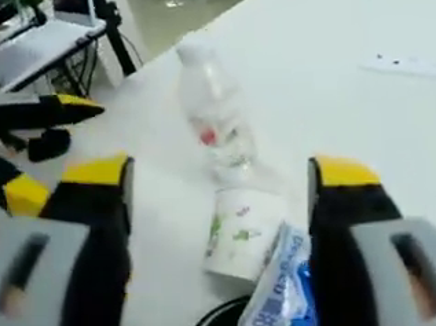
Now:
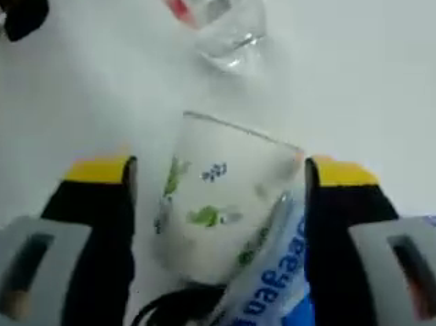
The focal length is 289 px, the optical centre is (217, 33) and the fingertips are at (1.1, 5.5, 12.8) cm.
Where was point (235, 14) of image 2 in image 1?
[238, 140]
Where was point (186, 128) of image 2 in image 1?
[220, 198]
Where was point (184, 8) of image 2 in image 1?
[213, 136]
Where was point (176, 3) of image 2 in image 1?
[209, 133]
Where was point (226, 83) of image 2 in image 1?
[230, 186]
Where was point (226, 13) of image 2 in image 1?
[235, 138]
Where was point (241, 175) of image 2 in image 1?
[258, 211]
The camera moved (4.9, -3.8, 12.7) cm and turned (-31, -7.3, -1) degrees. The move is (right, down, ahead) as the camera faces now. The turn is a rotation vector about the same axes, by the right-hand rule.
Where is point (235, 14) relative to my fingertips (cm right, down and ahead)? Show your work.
Same point in image 1: (238, 140)
Lens distortion: small
With the camera's turn undone = (238, 140) rotated by (31, 7.3, 1) degrees = (274, -21)
Shift in x = 274 − 235 = 39 px
Pixels from centre = 274 − 217 = 57 px
Depth = (focal length × move right − pixels from centre × move ahead) ÷ shift = (289 × 4.9 − 57 × 12.7) ÷ 39 = (1416.1 − 723.9) ÷ 39 = 692.2 ÷ 39 = 17.7 cm
Right of the camera = (x − centre x) × depth ÷ focal length = (235 − 217) × 17.7 ÷ 289 = 1.1 cm
Down from the camera = (y − centre y) × depth ÷ focal length = (14 − 33) × 17.7 ÷ 289 = -1.2 cm
Offset = (right, down, depth) − fingertips = (1.1, -1.2, 17.7) − (1.1, 5.5, 12.8) = (0.0, -6.7, 4.9) cm
Between the fingers? no
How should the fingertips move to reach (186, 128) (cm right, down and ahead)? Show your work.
Same point in image 1: (220, 198)
Lens distortion: too large to triangulate
Depth ≈ 14.0 cm
Right of the camera ≈ -1.6 cm
Down from the camera ≈ 4.8 cm
Offset = (right, down, depth) − fingertips = (-1.6, 4.8, 14.0) − (1.1, 5.5, 12.8) = (-2.7, -0.7, 1.2) cm
Between the fingers? maybe
